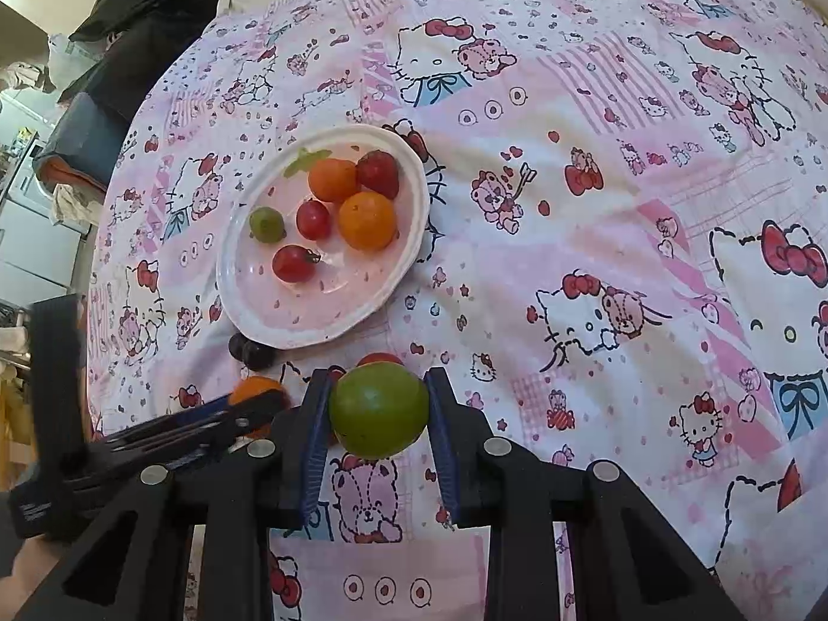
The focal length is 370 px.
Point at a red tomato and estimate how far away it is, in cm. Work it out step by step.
Pixel: (313, 220)
Edge pixels: (313, 199), (313, 240)
Span in pixels = 240 - 199 = 41 px
Physical span ~ 3.3 cm
Distance = focal length * physical span / span in pixels = 370 * 3.3 / 41 = 29.8 cm
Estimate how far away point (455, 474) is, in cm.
7.0
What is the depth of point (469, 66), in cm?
26.4
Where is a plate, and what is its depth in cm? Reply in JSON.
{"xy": [286, 316], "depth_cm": 28.0}
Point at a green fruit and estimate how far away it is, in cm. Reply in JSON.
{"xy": [379, 407], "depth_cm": 10.2}
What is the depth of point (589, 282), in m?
0.176
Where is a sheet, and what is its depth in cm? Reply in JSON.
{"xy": [635, 126], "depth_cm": 18.0}
